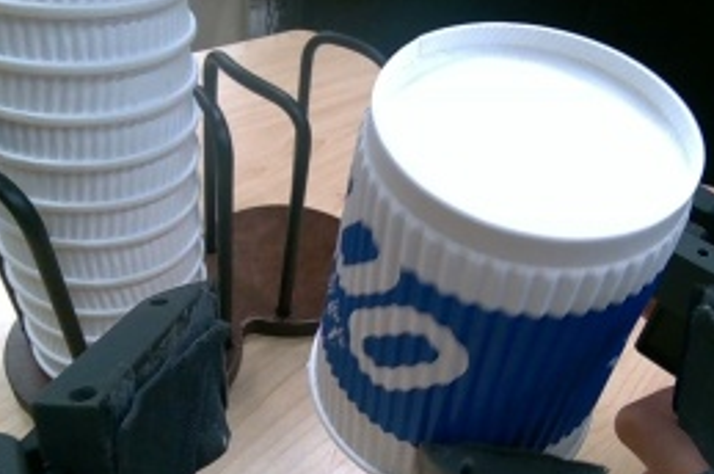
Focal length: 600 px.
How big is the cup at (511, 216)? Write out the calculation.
True size ≈ 8.6 cm
Edges: (445, 442), (565, 35)
Size in the image = sqrt((565 - 445)^2 + (442 - 35)^2) = 424 px
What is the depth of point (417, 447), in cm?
13.6
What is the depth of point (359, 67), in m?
0.607
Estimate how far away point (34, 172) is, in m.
0.187
